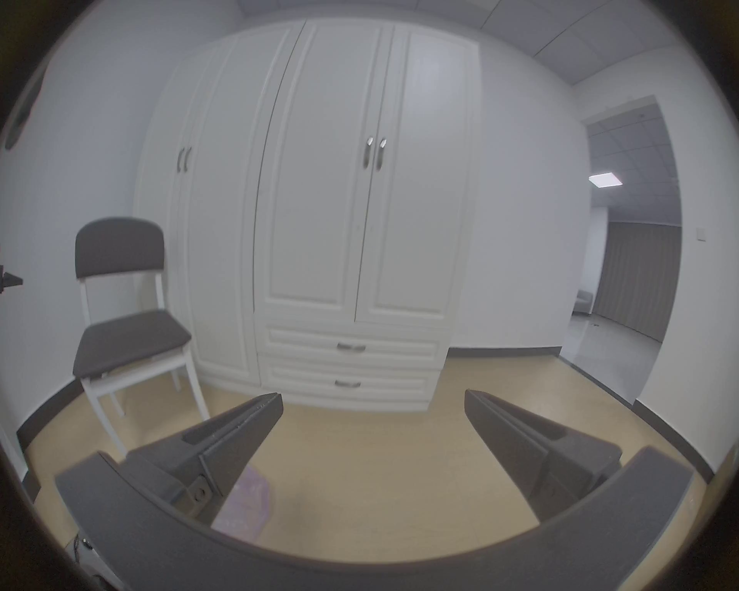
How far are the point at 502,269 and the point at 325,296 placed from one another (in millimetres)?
1263

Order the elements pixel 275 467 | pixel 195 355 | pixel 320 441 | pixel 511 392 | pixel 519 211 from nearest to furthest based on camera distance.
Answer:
pixel 275 467
pixel 320 441
pixel 195 355
pixel 511 392
pixel 519 211

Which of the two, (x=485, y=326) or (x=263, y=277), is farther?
(x=485, y=326)

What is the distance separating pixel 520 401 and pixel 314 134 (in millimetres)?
1665

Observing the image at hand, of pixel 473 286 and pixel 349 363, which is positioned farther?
pixel 473 286

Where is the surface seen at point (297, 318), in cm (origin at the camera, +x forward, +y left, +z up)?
(72.3, 27.0, -8.2)

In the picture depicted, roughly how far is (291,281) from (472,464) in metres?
0.999

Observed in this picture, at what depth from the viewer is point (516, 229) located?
1.200 meters

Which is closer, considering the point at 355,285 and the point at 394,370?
the point at 355,285

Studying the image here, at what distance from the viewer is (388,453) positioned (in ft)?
2.123

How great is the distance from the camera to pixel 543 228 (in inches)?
47.35

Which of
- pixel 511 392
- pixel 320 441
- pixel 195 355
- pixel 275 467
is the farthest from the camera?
pixel 511 392

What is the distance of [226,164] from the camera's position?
56.6 centimetres

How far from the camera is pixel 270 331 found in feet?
2.410

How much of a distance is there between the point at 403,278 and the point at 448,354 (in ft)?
3.231

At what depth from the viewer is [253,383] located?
31.50 inches

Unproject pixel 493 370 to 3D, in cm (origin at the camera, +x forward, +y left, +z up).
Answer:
(127.3, -91.1, -54.5)

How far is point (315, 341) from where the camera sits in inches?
29.48

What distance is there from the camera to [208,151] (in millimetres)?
542

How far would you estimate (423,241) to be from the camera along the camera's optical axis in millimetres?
678

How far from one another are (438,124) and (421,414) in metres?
1.233

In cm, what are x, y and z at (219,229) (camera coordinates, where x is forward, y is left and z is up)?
(62.8, 56.8, 25.2)

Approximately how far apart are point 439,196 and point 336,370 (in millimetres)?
778
